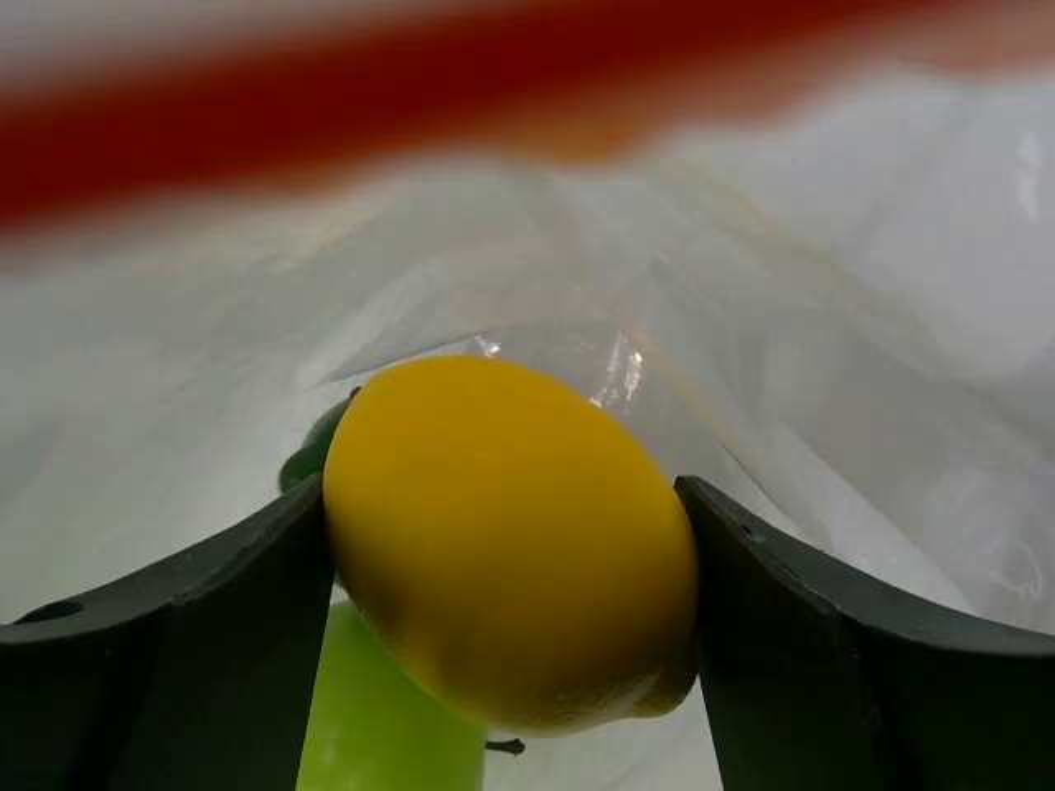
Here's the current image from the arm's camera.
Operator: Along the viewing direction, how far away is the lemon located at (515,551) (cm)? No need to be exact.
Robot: 11 centimeters
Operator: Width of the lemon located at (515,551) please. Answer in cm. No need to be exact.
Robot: 6 centimeters
